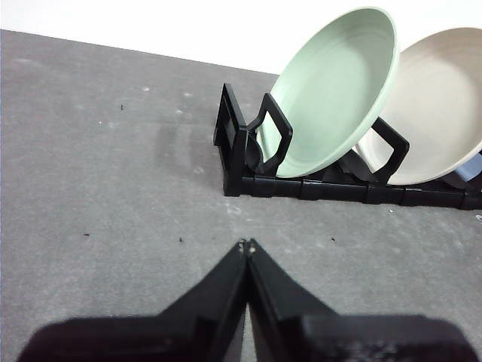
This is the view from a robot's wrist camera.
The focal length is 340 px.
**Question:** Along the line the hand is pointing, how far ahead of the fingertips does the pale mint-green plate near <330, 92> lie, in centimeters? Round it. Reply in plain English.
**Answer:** The remaining forward travel before the fingers are even with the pale mint-green plate near <330, 92> is 29 cm.

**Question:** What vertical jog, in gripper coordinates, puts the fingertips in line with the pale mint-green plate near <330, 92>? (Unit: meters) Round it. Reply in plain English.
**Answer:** The gripper's vertical error to the pale mint-green plate near <330, 92>, expressed in its own frame, is 0.03 m up.

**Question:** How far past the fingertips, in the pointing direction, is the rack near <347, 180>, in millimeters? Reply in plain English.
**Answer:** Along the tool axis, the rack near <347, 180> sits beyond the tool tip by 281 mm.

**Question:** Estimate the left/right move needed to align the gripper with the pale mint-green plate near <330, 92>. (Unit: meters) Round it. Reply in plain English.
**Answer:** Measured sideways from the fingers, the position of the pale mint-green plate near <330, 92> is 0.09 m right.

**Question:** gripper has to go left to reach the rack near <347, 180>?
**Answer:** no

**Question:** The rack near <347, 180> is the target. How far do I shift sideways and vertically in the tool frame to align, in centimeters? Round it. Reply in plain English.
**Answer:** The alignment correction needed for the rack near <347, 180> in the end effector's frame is 12 cm right and 7 cm down.

